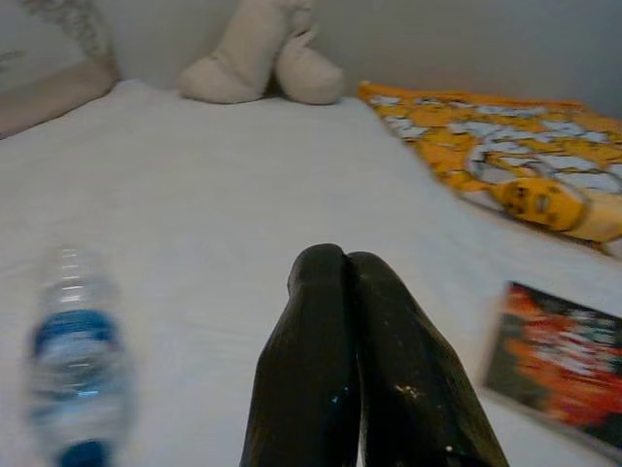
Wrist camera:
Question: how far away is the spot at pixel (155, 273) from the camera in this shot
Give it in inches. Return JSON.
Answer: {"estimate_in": 16.6}

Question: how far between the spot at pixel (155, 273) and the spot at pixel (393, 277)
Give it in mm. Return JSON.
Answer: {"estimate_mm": 386}

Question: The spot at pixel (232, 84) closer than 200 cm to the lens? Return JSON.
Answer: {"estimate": true}

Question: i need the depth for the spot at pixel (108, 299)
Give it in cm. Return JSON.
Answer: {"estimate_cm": 37.6}

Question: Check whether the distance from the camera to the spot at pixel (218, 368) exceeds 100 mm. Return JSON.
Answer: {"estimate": true}

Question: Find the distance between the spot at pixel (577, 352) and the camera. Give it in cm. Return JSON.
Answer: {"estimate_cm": 34.3}

